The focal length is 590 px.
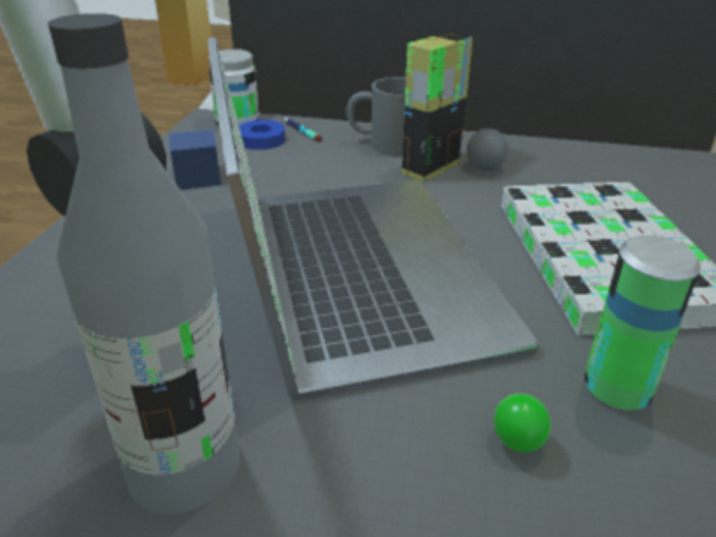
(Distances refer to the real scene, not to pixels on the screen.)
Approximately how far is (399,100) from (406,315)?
1.209ft

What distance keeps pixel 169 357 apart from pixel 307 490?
5.89 inches

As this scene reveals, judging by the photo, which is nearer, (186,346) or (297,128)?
(186,346)

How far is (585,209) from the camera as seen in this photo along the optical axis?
0.667m

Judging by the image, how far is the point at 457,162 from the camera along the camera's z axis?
2.688ft

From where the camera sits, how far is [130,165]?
285 mm

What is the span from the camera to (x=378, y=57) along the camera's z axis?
3.561 feet

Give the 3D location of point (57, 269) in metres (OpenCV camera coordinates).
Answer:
(-0.307, 0.000, 0.618)

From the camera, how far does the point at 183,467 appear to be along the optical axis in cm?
37.9

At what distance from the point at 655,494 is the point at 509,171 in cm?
49.0

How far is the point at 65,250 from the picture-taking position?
0.981 feet

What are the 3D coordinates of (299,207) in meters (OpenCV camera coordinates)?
(-0.069, -0.072, 0.696)

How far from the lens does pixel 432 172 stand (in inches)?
30.83

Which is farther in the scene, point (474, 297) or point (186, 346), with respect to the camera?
point (474, 297)

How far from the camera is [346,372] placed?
48.5cm

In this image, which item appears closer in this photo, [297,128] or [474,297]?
[474,297]

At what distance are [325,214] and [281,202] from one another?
0.061 m
